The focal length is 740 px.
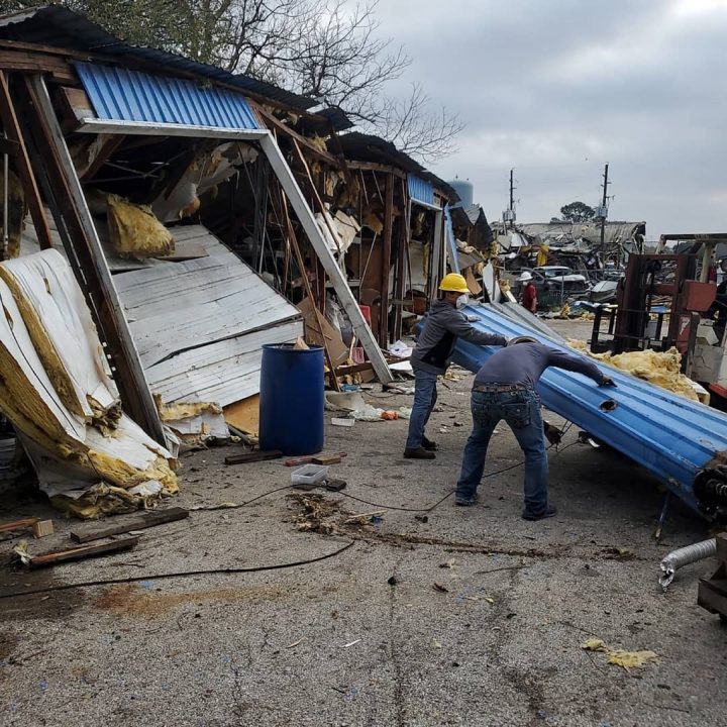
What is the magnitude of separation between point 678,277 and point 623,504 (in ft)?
12.1

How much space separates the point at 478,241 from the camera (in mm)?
20703

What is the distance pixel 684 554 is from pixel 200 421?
463 cm

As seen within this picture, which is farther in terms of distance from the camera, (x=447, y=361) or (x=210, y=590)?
(x=447, y=361)

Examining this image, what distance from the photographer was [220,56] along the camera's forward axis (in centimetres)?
1652

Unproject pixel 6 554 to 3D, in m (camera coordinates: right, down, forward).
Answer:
(-2.10, 1.13, 4.36)

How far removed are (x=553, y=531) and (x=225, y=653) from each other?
8.36 feet

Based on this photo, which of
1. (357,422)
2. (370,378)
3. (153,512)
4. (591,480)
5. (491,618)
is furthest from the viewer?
(370,378)

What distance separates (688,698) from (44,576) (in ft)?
10.7

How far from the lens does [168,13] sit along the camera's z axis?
46.4ft

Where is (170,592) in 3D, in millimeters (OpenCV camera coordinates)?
(-1016, 1202, 3891)

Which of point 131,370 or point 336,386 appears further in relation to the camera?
point 336,386

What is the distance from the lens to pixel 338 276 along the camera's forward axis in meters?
8.97

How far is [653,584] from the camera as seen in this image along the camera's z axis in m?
4.09

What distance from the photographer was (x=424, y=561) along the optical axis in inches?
172

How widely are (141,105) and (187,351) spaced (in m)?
2.43

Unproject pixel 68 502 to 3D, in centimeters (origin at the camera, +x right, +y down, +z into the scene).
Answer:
(-202, 95, 505)

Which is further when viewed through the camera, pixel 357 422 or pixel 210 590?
pixel 357 422

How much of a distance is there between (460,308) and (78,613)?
4817mm

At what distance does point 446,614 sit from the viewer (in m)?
3.70

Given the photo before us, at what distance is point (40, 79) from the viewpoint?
6066 mm

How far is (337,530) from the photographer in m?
4.89

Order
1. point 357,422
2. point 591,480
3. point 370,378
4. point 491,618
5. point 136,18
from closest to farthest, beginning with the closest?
point 491,618 < point 591,480 < point 357,422 < point 370,378 < point 136,18
